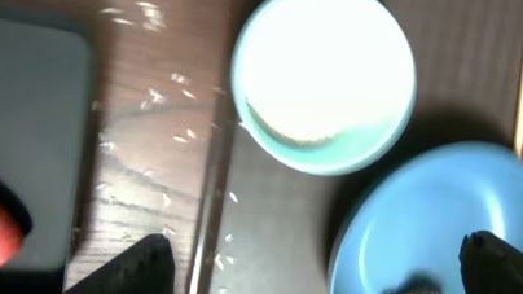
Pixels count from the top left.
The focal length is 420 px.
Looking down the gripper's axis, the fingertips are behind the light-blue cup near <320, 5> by 0.201m.
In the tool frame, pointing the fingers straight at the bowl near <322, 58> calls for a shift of 0.003m to the right and 0.031m down.
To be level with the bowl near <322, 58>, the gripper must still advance 0.214m.
